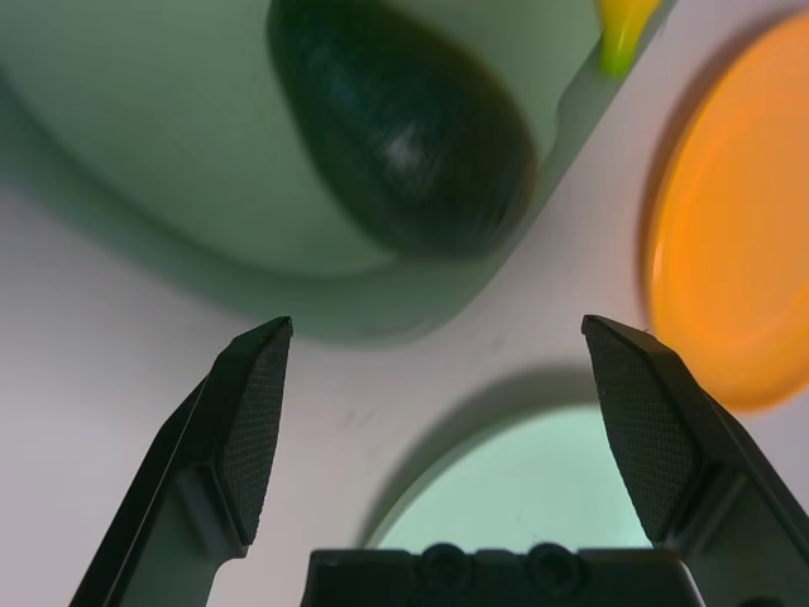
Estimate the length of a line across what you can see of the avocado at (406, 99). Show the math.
Actual size ≈ 6.5 cm
Edge pixels: (325, 182), (458, 48)
Size in pixels = √((458 − 325)² + (182 − 48)²) = 189 px
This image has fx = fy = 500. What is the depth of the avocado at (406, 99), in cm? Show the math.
Depth = focal length × actual size / size in pixels = 500 × 6.5 / 189 = 17.2 cm
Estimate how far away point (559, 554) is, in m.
0.063
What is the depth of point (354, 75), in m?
0.153
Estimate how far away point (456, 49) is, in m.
0.172
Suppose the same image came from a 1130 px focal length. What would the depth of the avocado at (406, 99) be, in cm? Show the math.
Depth = focal length × actual size / size in pixels = 1130 × 6.5 / 189 = 38.9 cm
